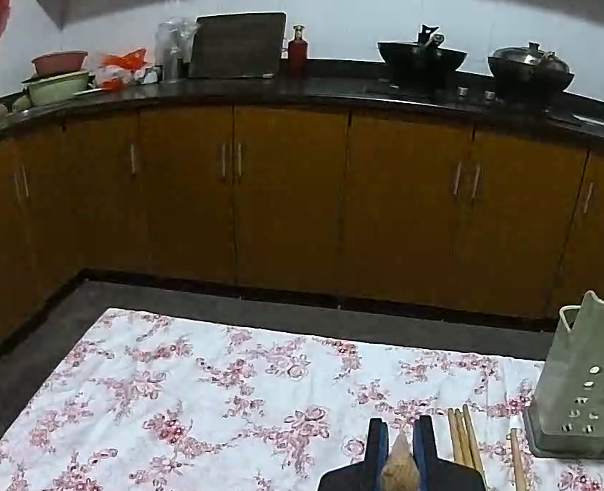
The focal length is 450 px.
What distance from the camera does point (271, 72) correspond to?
5.968ft

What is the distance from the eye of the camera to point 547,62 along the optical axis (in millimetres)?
1259

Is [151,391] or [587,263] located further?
[587,263]

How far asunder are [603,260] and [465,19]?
1111 millimetres

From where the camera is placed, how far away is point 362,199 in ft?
4.666

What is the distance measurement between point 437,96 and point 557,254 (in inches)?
26.24

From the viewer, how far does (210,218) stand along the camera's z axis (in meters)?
1.580

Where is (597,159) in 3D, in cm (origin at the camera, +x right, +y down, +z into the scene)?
(90.2, -31.0, 116.9)

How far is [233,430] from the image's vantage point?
318mm

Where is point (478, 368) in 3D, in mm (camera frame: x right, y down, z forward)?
(160, 111, 375)

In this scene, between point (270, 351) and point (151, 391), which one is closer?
point (151, 391)

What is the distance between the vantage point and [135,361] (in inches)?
15.40

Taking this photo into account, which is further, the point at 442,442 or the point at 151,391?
the point at 151,391

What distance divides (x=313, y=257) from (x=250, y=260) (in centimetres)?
23.7

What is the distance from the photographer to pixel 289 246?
1.551 m

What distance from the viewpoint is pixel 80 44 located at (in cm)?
202.4

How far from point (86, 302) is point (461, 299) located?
1.481 metres

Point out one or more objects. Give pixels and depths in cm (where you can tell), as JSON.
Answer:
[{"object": "wooden chopstick", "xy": [400, 476]}, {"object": "table", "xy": [148, 428], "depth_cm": 31.7}]
